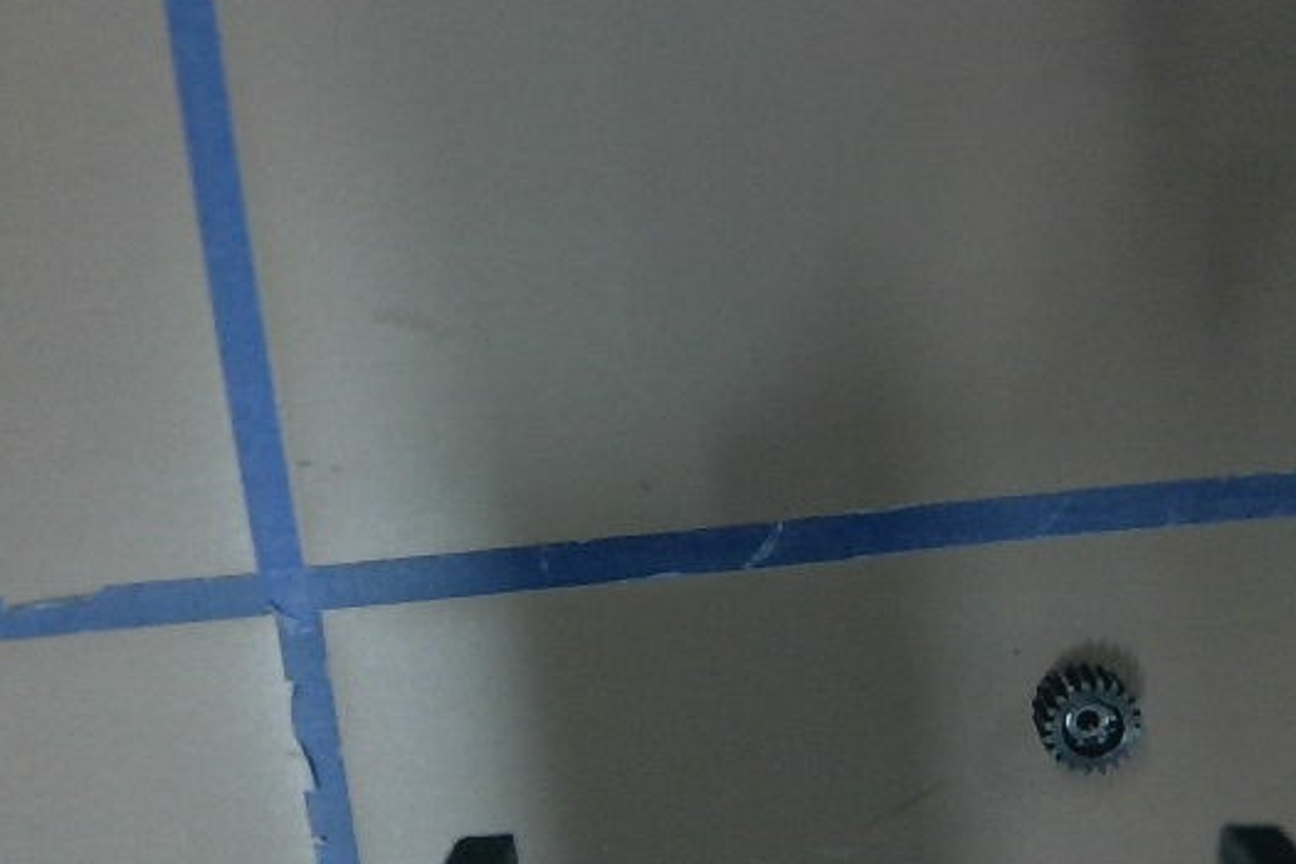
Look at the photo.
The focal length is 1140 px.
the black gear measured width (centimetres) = 2.2
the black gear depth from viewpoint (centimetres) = 25.2
